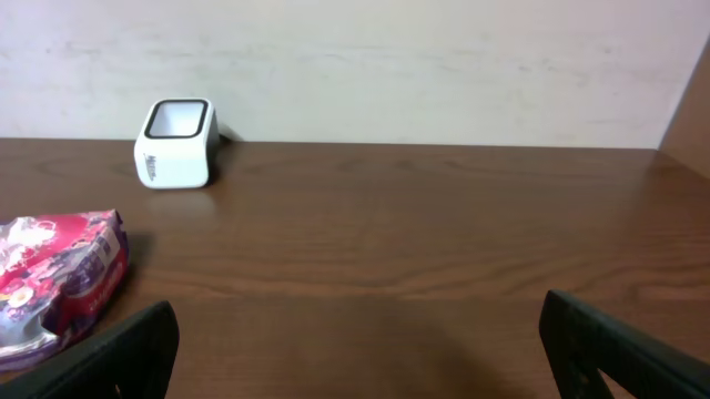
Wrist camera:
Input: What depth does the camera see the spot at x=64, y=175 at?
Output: Roughly 48.6cm.
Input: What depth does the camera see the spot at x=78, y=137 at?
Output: Roughly 59.0cm.
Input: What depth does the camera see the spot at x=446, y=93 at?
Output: Roughly 55.8cm.
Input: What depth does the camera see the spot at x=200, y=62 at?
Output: Roughly 53.1cm.
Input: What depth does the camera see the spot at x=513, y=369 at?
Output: Roughly 25.5cm.
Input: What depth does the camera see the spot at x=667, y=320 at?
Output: Roughly 29.3cm.
